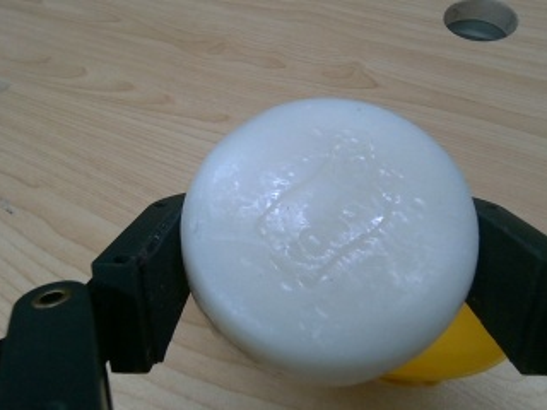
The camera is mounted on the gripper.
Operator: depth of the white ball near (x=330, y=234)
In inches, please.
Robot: Roughly 2.9 inches.
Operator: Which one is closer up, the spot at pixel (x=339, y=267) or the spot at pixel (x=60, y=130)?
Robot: The spot at pixel (x=339, y=267) is closer to the camera.
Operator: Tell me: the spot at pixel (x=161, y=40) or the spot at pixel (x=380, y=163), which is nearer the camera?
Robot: The spot at pixel (x=380, y=163) is closest.
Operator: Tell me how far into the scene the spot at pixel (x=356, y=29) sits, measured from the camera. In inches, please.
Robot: It's about 10.9 inches away.
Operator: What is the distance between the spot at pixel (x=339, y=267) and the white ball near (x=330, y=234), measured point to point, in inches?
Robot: Just about 0.3 inches.
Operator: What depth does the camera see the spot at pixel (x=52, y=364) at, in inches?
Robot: 2.0 inches or so.
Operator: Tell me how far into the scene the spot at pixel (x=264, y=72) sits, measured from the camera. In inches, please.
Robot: 10.5 inches.
